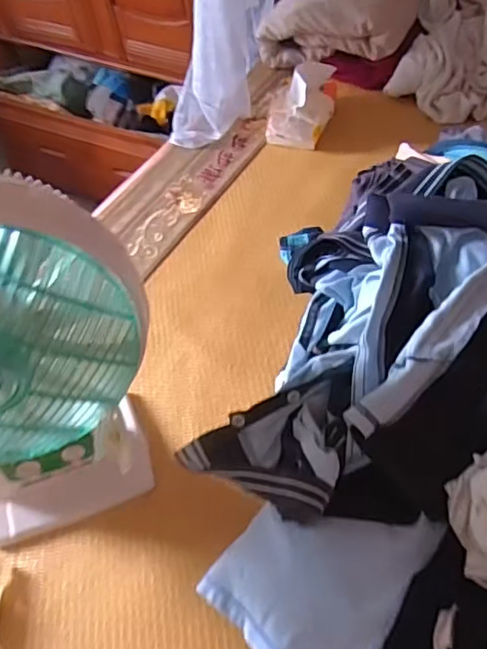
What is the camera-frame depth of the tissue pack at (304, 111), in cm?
103.4
